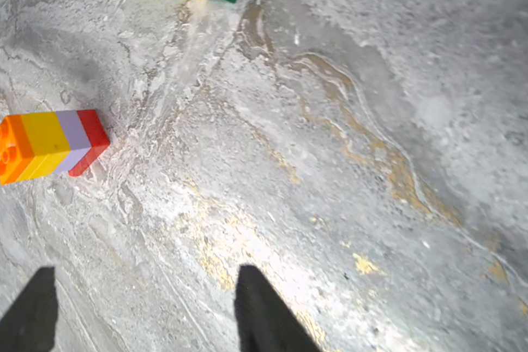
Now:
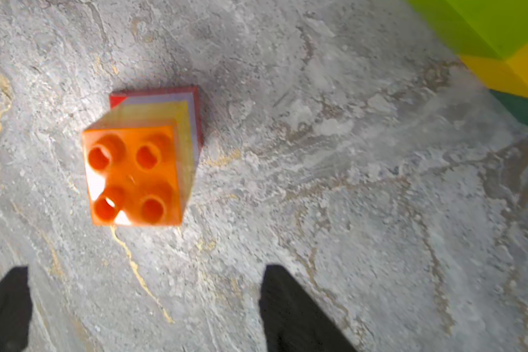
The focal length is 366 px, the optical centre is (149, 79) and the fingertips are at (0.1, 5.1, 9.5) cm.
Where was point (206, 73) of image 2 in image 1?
[95, 98]
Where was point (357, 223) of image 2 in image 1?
[199, 133]
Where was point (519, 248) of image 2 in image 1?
[291, 80]
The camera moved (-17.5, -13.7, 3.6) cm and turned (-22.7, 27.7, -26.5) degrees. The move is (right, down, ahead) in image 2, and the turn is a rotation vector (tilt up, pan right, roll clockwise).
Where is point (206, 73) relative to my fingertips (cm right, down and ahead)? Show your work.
Same point in image 1: (95, 98)
Lens distortion: small
With the camera's turn undone = (95, 98) rotated by (22.7, -27.7, 26.5) degrees = (-91, -150)
Disparity in x = -91 - 206 = -297 px
Pixels from centre = -91 - 149 = -240 px
Depth = (focal length · move right - pixels from centre · move ahead) / disparity = (366 · (-17.5) - (-240) · 3.6) / (-297) = (-6405 - (-864)) / (-297) = -5541 / (-297) = 18.7 cm
Right of the camera = (x - centre x) · depth / focal length = (206 - 149) · 18.7 / 366 = 2.9 cm
Down from the camera = (y - centre y) · depth / focal length = (73 - 79) · 18.7 / 366 = -0.3 cm
Offset = (right, down, depth) - fingertips = (2.9, -0.3, 18.7) - (0.1, 5.1, 9.5) = (2.8, -5.4, 9.2) cm
Would the fingertips close on that exact spot? no
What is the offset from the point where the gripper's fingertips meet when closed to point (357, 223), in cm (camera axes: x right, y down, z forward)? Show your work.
Same point in image 1: (199, 133)
Lens distortion: small
With the camera's turn undone = (199, 133) rotated by (22.7, -27.7, 26.5) degrees = (23, -39)
Disparity in x = 23 - 357 = -334 px
Pixels from centre = 23 - 149 = -126 px
Depth = (focal length · move right - pixels from centre · move ahead) / disparity = (366 · (-17.5) - (-126) · 3.6) / (-334) = (-6405 - (-453.6)) / (-334) = -5951.4 / (-334) = 17.8 cm
Right of the camera ≈ 10.1 cm
Down from the camera ≈ 6.5 cm
Offset = (right, down, depth) - fingertips = (10.1, 6.5, 17.8) - (0.1, 5.1, 9.5) = (10.0, 1.4, 8.3) cm
Would the fingertips close on that exact spot? no
